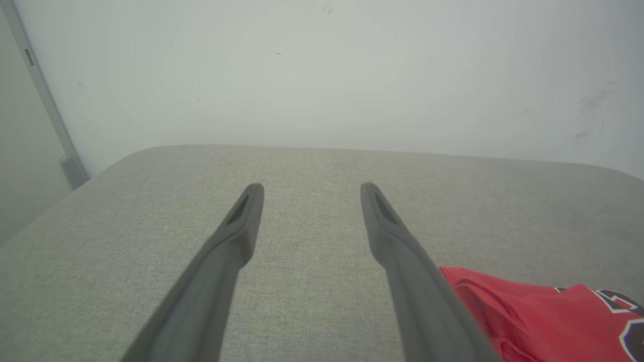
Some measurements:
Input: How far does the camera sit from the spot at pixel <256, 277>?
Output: 23cm.
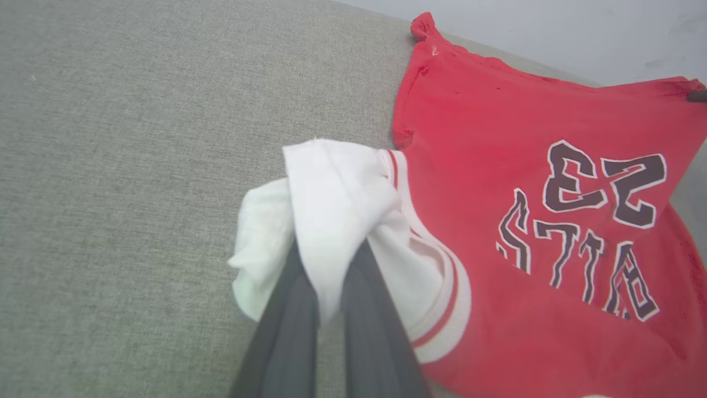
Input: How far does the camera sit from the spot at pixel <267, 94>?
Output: 21cm.
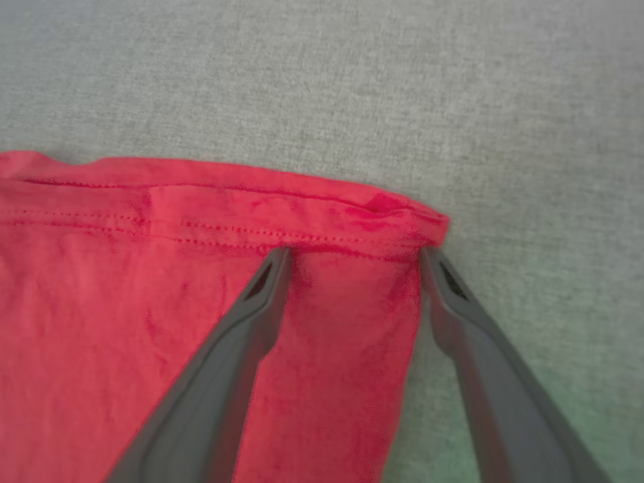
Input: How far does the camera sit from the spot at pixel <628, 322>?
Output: 8cm.
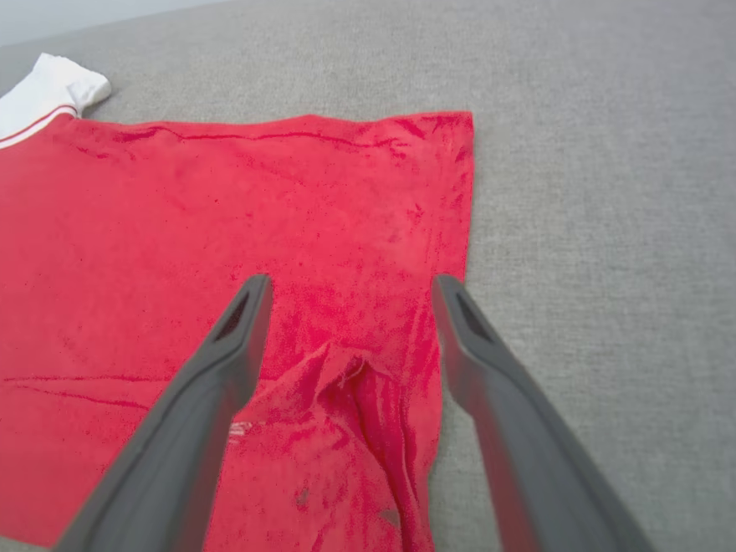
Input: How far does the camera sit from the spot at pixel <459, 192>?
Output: 20cm.
